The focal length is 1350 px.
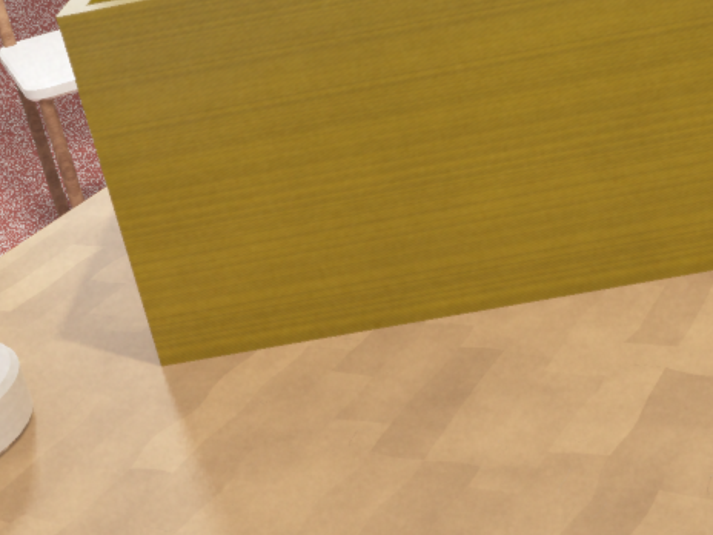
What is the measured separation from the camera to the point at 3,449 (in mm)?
767

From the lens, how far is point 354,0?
731 mm

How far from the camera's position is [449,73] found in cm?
74.8

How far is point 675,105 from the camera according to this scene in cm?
75.4

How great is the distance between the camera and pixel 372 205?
78.2 cm

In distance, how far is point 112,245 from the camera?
40.39 inches

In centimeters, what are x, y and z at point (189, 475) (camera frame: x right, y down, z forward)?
(-8.7, 10.9, 70.9)

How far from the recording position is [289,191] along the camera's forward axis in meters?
0.779

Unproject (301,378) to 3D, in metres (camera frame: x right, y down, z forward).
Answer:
(-0.031, 0.064, 0.779)

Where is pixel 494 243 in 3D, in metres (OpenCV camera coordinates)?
(0.080, -0.014, 0.791)

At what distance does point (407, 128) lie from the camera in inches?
29.98

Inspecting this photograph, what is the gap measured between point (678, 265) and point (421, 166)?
164mm

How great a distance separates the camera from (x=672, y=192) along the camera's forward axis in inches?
30.55
